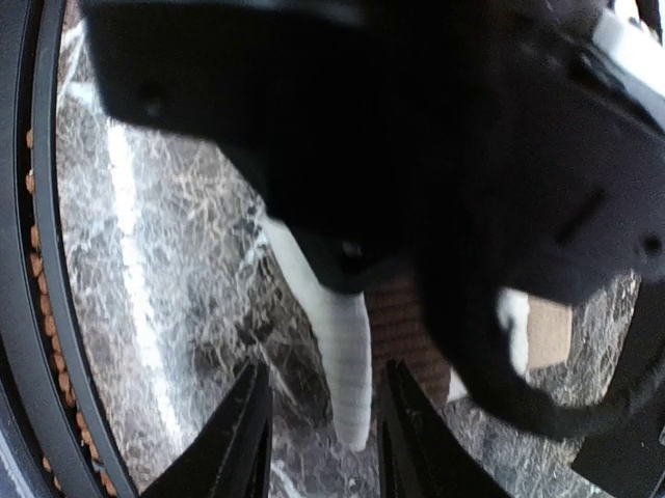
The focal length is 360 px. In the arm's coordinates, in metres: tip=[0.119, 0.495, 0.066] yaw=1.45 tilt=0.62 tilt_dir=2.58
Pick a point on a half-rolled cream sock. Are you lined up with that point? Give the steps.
Half-rolled cream sock: pixel (338, 315)
Going straight down, the gripper lands at: (285, 322)
Gap right in the image ≈ 0.017 m
Gap up in the image ≈ 0.004 m
Image right, in the arm's axes = (cos(yaw), sin(yaw)) = (cos(1.45), sin(1.45)) = (0.121, 0.993)
Image up, in the arm's axes = (-sin(yaw), cos(yaw)) = (-0.993, 0.121)
Move = gap right * image right + gap up * image up = 0.017 * (0.121, 0.993) + 0.004 * (-0.993, 0.121) = (-0.002, 0.017) m
Target = tip + move = (0.119, 0.495) + (-0.002, 0.017) = (0.117, 0.512) m
Length of the move = sqrt((-0.002)^2 + 0.017^2) = 0.017 m
Lined up (within 0.02 m)? 0.017 < 0.02, so yes
